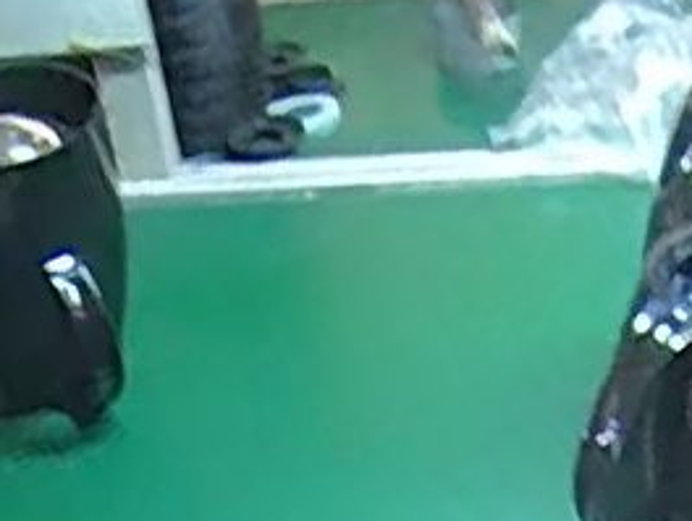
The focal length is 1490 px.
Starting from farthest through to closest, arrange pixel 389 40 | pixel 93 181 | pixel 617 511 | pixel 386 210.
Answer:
1. pixel 389 40
2. pixel 386 210
3. pixel 93 181
4. pixel 617 511

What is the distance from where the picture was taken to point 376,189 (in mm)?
1116

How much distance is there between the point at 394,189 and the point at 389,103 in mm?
184

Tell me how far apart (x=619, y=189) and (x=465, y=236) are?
117mm

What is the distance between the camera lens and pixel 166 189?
3.688 ft

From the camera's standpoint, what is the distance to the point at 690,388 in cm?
66.2

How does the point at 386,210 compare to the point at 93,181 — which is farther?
the point at 386,210

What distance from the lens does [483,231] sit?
43.04 inches

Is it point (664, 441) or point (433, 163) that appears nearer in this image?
point (664, 441)

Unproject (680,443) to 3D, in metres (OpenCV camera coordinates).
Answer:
(0.150, 0.082, 0.661)

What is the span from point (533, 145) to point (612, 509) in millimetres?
525

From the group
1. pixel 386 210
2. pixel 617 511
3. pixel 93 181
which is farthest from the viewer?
pixel 386 210

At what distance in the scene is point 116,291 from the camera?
90.1 centimetres

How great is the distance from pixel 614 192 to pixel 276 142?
0.282 meters

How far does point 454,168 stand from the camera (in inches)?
44.40

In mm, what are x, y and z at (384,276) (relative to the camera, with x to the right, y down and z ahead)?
(28, 11, 1080)

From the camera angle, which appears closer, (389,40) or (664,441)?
(664,441)

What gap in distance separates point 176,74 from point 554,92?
0.950 feet

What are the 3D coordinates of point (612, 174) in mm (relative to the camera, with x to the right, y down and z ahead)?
(194, -63, 1086)

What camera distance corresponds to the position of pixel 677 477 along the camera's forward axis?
0.662 metres

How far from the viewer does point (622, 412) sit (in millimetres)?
608

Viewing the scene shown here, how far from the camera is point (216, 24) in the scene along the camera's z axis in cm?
115.2

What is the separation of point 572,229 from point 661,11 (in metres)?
0.278
